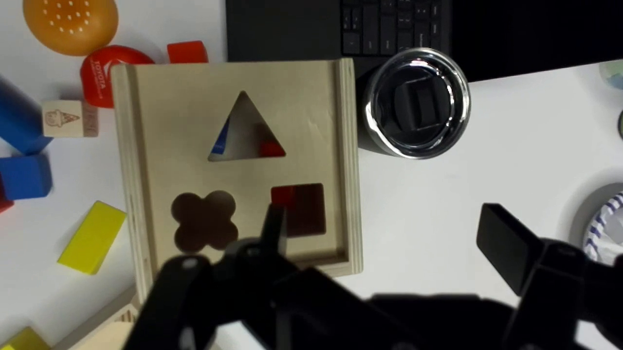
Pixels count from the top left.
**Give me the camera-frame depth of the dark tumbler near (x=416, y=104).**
23.6 centimeters

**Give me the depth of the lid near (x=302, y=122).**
22.4 centimeters

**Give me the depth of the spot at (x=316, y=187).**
23.4 centimeters

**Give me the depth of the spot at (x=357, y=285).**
38.9 centimeters

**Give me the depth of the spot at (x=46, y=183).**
30.7 centimeters

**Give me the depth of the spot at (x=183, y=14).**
32.5 centimeters

